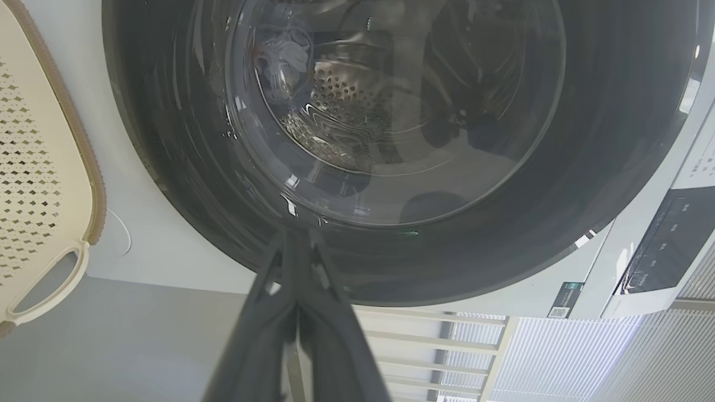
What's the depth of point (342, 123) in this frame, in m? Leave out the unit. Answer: 0.401
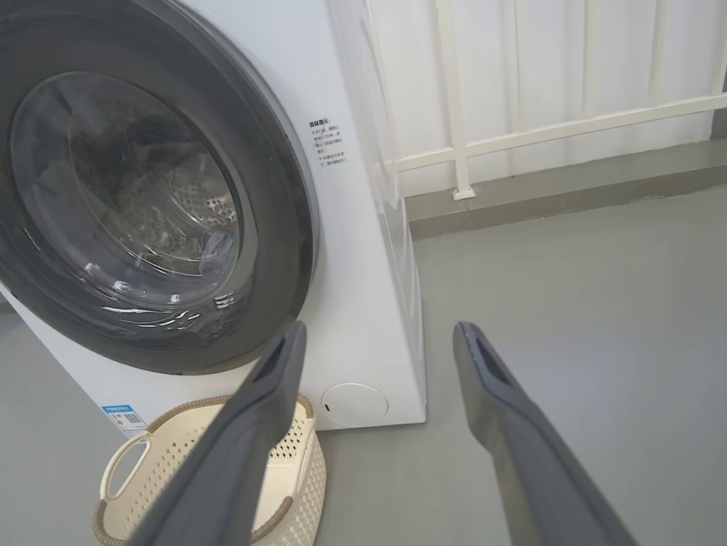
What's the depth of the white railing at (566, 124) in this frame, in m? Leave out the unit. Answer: 1.135
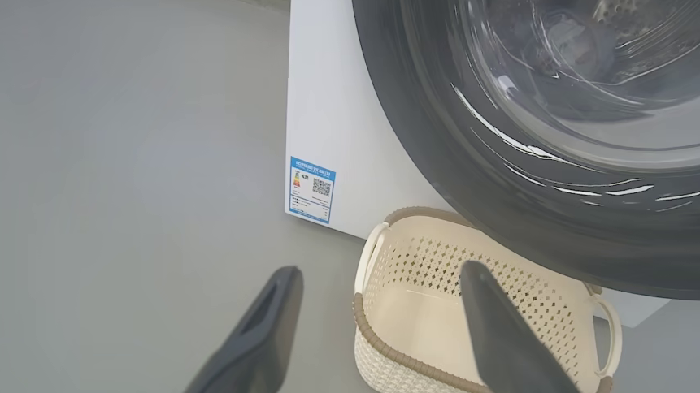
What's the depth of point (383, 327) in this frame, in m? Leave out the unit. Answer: 0.525
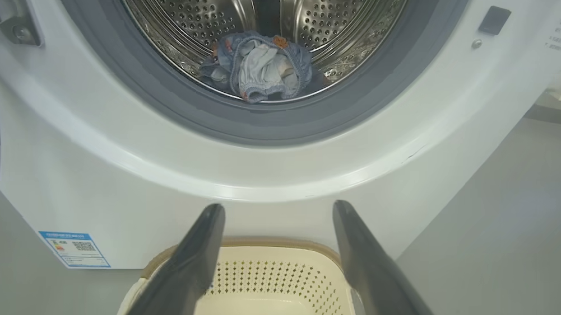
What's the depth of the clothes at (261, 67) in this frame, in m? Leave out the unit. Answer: 0.350
